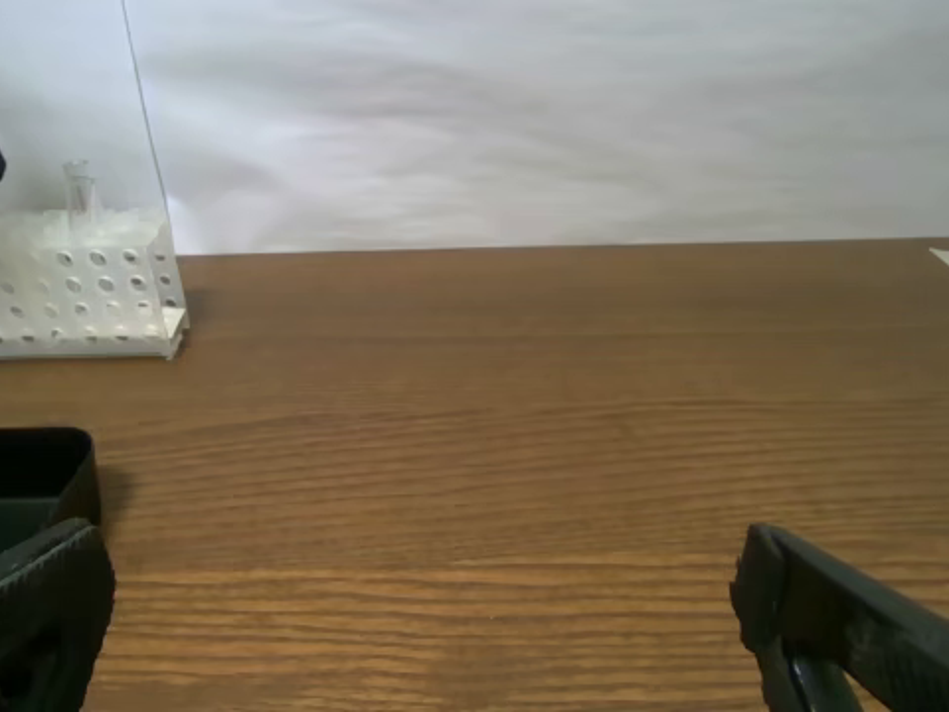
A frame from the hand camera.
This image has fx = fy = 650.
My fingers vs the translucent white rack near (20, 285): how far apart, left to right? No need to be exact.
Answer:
Left by 28 centimetres.
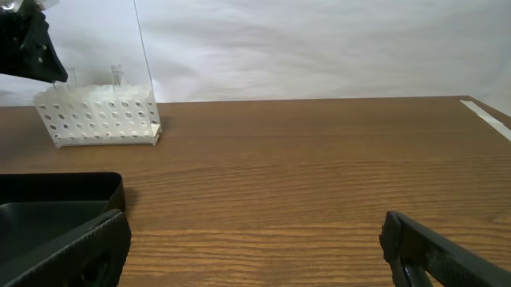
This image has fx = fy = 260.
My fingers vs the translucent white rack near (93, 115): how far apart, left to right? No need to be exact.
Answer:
Left by 28 centimetres.
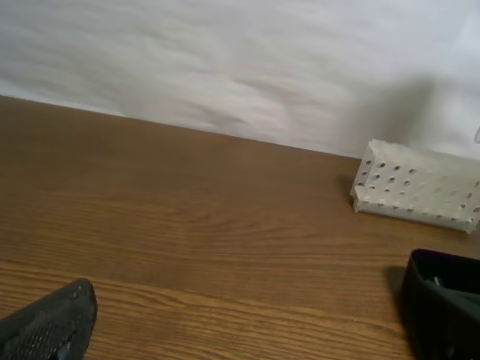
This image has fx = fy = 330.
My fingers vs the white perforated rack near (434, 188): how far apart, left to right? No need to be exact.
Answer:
Right by 24 centimetres.
